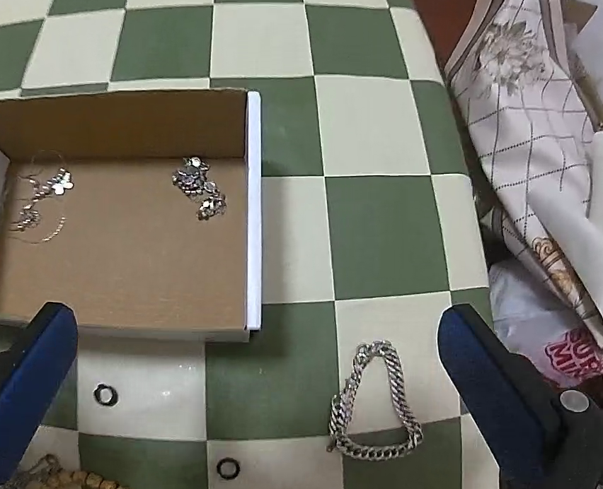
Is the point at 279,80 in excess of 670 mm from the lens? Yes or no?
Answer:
No.
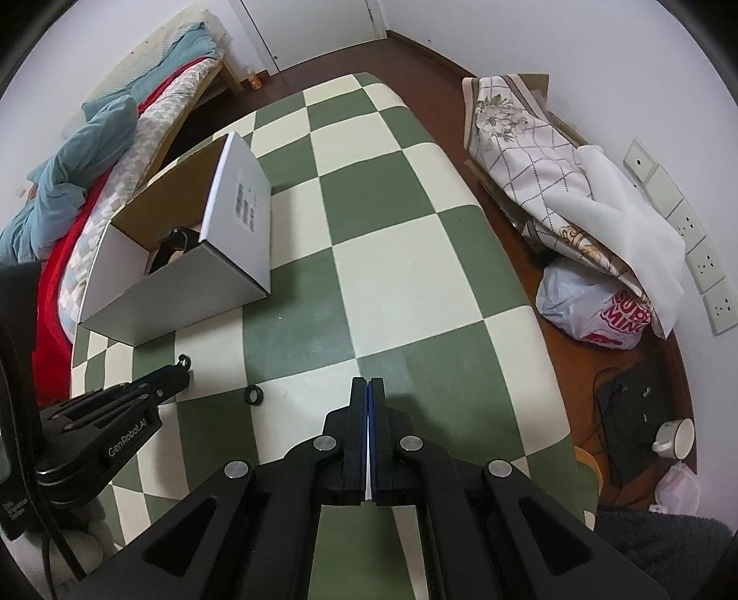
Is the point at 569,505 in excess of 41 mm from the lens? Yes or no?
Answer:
Yes.
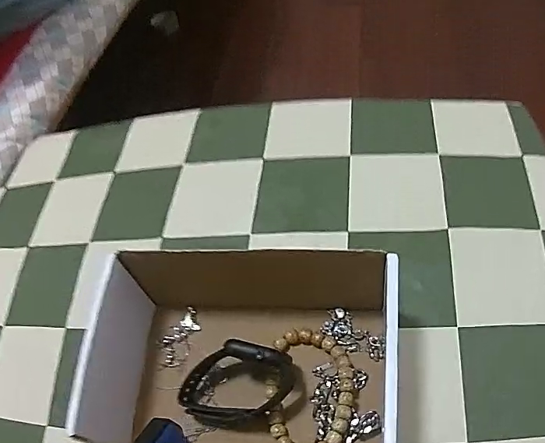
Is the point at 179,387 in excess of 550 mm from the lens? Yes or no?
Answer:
No.
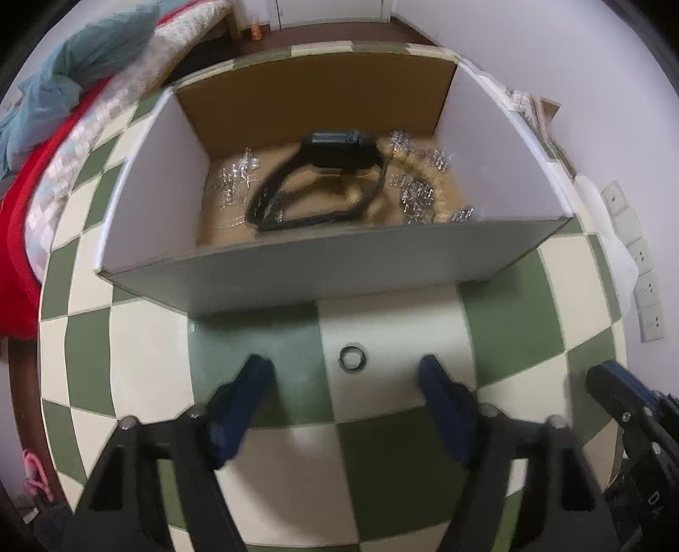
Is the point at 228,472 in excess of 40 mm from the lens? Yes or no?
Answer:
Yes.
